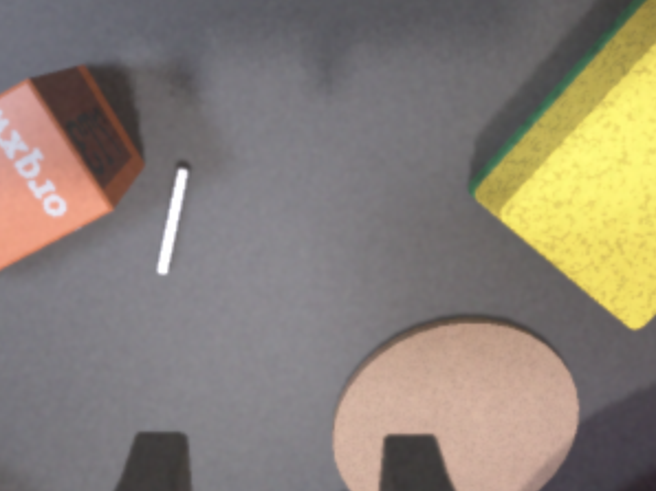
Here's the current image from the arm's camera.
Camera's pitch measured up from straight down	21°
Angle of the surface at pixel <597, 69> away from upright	1°
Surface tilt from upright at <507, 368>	90°
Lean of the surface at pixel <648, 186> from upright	90°
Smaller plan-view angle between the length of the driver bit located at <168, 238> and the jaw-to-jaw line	75°
